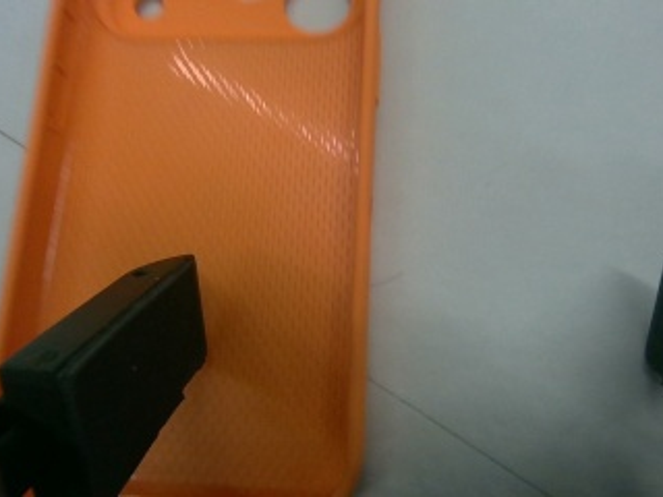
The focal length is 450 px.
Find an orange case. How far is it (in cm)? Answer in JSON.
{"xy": [202, 143], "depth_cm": 10.8}
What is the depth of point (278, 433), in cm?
9.4
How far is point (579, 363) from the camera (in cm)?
9.5
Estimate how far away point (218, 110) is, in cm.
10.9
